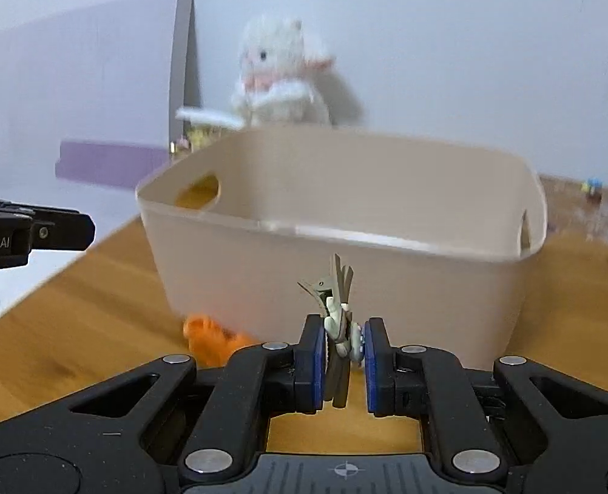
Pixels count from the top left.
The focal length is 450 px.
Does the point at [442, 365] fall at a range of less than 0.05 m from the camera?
no
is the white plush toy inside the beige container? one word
No
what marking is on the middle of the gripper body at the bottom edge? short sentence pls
There is a small round emblem split into quarters.
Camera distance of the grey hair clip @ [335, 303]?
0.134 m
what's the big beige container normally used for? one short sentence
It is normally used for storing and carrying household items.
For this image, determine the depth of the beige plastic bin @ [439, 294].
0.252 m
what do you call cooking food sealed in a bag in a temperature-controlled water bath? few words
Sous vide cooking
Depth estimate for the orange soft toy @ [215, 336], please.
0.336 m
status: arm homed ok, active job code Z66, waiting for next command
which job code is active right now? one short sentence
The active job code is Z66.
